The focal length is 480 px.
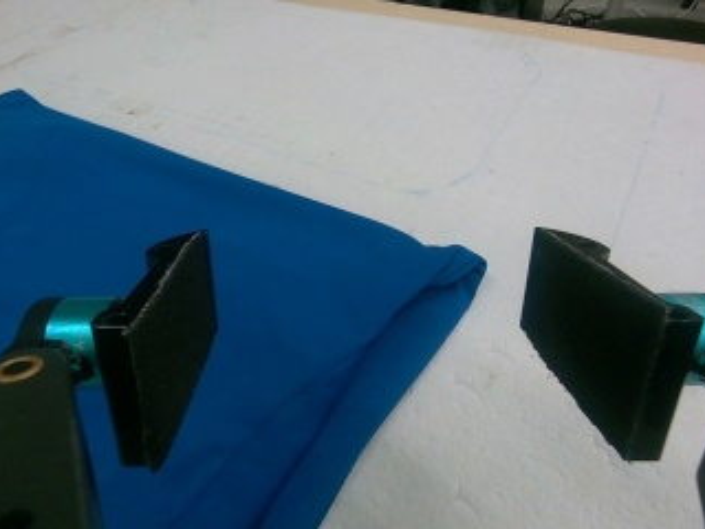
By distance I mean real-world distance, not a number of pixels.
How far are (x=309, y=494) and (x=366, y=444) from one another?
0.078ft

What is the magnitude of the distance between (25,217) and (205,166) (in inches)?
3.93

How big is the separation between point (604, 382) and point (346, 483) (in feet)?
0.299

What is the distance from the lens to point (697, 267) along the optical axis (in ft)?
0.662

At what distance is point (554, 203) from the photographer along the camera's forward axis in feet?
0.762

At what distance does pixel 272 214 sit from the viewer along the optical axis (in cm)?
22.7

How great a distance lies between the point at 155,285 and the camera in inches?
3.27

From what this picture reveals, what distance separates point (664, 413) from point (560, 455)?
3.29 inches

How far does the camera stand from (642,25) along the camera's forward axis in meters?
0.903

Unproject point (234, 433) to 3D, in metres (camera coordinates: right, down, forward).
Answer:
(-0.040, 0.056, 0.158)

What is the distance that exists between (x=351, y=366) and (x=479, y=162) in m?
0.142

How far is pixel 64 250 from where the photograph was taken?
8.87 inches

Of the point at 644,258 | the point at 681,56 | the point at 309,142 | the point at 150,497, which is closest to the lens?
the point at 150,497

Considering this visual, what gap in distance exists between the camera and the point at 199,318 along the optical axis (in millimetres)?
103

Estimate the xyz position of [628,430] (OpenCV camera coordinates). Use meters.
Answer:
(0.045, 0.027, 0.081)

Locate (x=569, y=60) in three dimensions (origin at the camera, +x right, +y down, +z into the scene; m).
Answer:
(0.145, -0.137, 0.331)

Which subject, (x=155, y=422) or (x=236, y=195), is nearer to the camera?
(x=155, y=422)

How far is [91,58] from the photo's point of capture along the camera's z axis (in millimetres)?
392

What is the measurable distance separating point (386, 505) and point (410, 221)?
127 mm

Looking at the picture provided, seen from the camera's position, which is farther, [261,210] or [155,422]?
[261,210]

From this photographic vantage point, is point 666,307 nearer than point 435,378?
Yes

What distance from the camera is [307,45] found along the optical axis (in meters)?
0.376

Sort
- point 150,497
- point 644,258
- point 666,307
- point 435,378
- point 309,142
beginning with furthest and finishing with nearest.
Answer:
point 309,142
point 644,258
point 435,378
point 150,497
point 666,307
